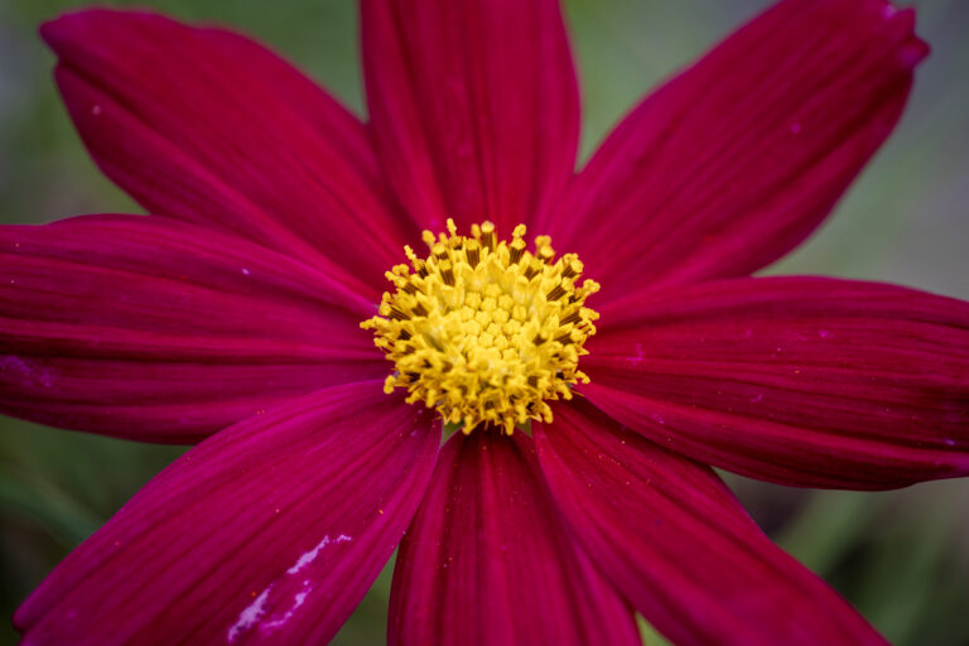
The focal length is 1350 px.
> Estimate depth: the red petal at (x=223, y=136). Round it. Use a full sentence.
From the viewpoint of this photo, the red petal at (x=223, y=136) is 0.09 m away.
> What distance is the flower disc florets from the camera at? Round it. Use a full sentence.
The estimated depth of the flower disc florets from the camera is 0.09 m.
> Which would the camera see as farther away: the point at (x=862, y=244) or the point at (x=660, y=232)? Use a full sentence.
Given the point at (x=862, y=244) and the point at (x=660, y=232), the farther one from the lens is the point at (x=862, y=244).
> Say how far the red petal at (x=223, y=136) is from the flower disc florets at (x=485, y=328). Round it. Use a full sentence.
distance from the red petal at (x=223, y=136) to the flower disc florets at (x=485, y=328) is roughly 0.02 m
